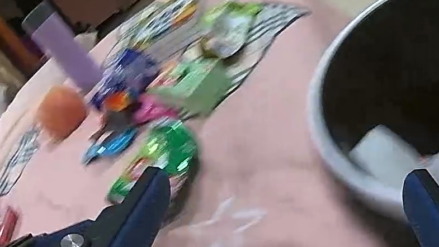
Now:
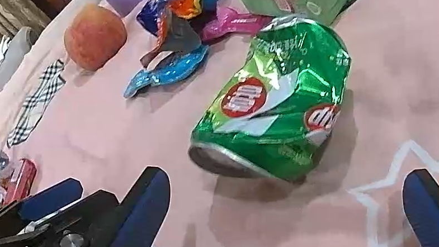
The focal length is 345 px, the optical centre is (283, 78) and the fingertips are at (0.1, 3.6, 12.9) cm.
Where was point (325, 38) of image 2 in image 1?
[181, 134]
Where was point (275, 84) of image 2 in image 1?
[156, 161]
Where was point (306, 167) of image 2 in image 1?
[173, 211]
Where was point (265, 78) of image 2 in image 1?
[151, 157]
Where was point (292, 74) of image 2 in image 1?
[163, 155]
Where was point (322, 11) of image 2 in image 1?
[200, 108]
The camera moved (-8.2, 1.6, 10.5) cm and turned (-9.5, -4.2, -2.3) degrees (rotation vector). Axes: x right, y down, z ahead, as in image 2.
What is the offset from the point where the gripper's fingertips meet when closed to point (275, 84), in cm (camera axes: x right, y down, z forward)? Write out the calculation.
Match in image 1: (156, 161)
Lens distortion: too large to triangulate
Depth ≈ 17.3 cm
Right of the camera = (x − centre x) × depth / focal length = (275 − 283) × 17.3 / 345 = -0.4 cm
Down from the camera = (y − centre y) × depth / focal length = (84 − 78) × 17.3 / 345 = 0.3 cm
From the fingertips = (right, down, depth) − fingertips = (-0.4, 0.3, 17.3) − (0.1, 3.6, 12.9) = (-0.5, -3.3, 4.4) cm
Is that point where the fingertips would close? no
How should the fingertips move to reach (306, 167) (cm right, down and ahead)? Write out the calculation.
Match in image 1: (173, 211)
Lens distortion: too large to triangulate
Depth ≈ 14.9 cm
Right of the camera ≈ 1.0 cm
Down from the camera ≈ 4.0 cm
From the fingertips = (right, down, depth) − fingertips = (1.0, 4.0, 14.9) − (0.1, 3.6, 12.9) = (0.9, 0.4, 2.0) cm
Is that point where the fingertips would close? no
